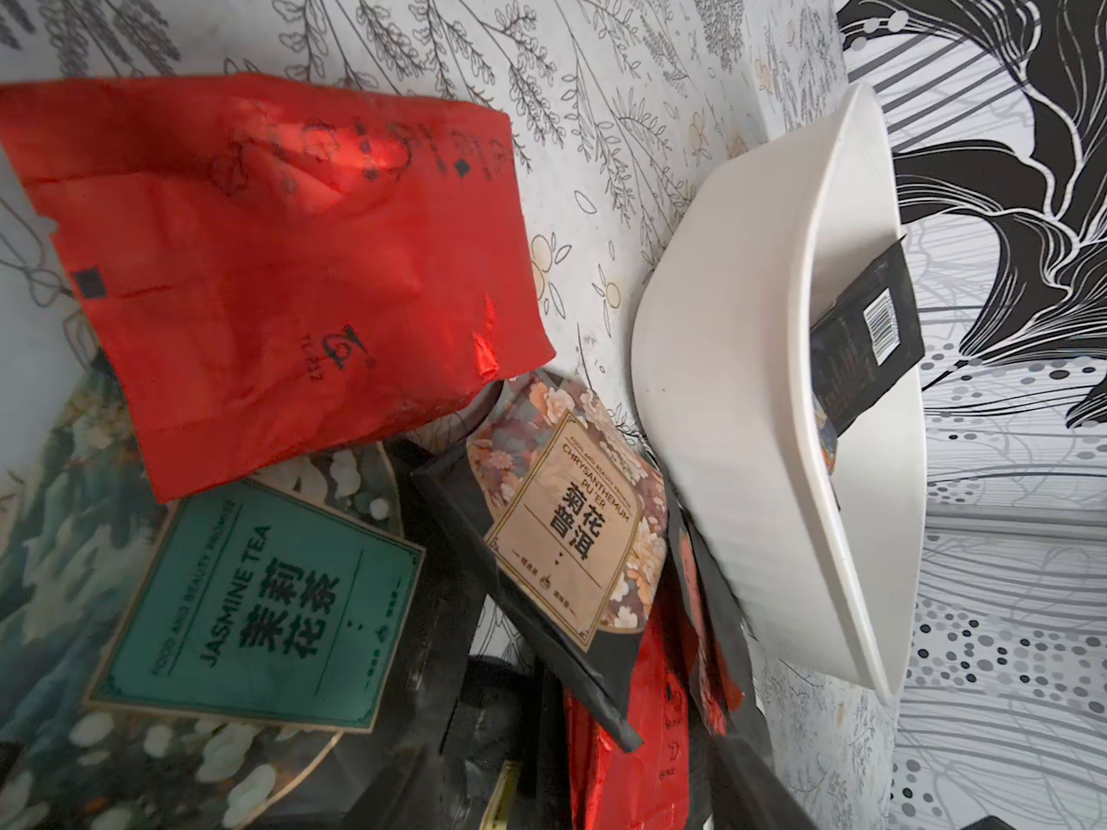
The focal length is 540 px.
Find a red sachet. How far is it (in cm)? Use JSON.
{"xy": [291, 242], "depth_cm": 8.6}
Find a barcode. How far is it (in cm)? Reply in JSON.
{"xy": [878, 312], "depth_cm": 26.2}
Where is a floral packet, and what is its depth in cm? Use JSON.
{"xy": [542, 492], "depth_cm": 13.9}
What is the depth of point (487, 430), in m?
0.138
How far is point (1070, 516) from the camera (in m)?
0.728
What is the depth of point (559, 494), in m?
0.143
